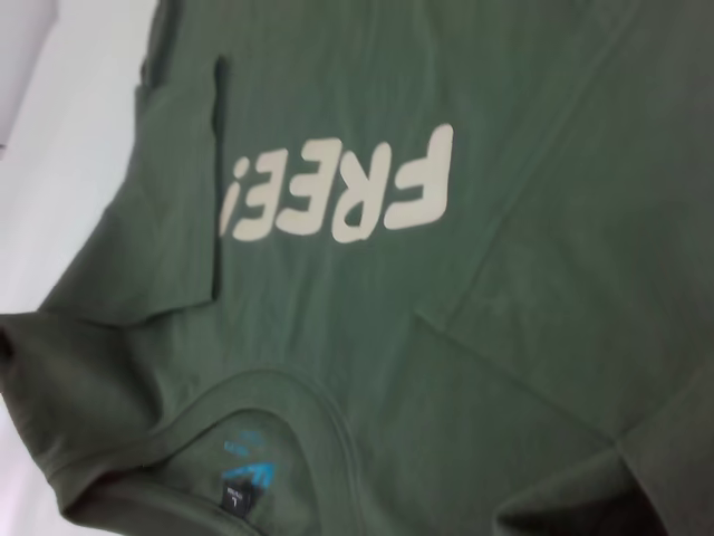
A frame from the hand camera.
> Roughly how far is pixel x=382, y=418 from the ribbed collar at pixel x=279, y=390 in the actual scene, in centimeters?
roughly 7.0 cm
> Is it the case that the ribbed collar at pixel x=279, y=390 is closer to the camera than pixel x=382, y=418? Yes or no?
no
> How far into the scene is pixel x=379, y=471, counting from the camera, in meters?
roughly 0.276 m
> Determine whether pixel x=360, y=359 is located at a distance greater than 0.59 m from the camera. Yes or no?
no
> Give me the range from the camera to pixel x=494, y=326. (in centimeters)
roughly 25.8 cm
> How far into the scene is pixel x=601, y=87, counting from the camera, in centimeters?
roughly 25.5 cm
